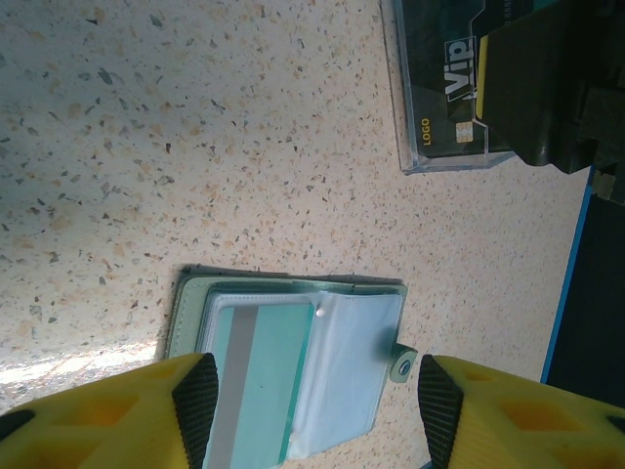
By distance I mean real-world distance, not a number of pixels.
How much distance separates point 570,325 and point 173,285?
0.63 m

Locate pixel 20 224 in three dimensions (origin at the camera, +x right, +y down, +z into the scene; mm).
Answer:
(-89, -3, 115)

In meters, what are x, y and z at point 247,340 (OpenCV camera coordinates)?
(-0.028, 0.047, 0.166)

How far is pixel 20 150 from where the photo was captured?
0.366 ft

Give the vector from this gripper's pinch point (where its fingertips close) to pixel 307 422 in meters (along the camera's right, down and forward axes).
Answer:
(-0.004, 0.068, 0.113)

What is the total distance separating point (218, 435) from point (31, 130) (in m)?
0.14

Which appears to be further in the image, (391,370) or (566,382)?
(566,382)

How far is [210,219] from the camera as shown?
0.16 meters

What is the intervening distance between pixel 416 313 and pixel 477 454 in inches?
8.73

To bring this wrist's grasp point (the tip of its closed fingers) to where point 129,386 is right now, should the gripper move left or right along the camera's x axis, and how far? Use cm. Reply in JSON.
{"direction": "left", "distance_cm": 3.6}

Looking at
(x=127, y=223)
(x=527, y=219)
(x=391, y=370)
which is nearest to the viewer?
(x=127, y=223)

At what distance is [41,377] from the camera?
0.414 ft

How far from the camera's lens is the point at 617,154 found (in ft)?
0.38

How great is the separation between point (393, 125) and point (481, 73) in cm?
6.4

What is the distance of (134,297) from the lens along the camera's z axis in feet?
0.47

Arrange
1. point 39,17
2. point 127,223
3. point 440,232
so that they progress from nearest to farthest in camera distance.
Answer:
1. point 39,17
2. point 127,223
3. point 440,232

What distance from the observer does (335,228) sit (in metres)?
0.20

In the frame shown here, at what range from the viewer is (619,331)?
53.3 cm

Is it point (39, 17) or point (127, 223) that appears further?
point (127, 223)

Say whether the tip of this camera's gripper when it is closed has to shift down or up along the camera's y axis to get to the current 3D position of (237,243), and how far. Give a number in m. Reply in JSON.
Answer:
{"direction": "up", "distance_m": 0.030}

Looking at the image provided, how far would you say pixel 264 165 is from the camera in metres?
0.17

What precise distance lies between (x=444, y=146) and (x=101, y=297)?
177mm

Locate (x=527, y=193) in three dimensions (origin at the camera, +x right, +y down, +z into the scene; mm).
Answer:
(214, -40, 375)

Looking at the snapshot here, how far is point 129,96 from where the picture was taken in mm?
128

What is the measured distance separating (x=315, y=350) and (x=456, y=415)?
13.2cm

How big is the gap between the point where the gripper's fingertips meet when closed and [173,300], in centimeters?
8.3

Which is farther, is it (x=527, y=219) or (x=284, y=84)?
(x=527, y=219)
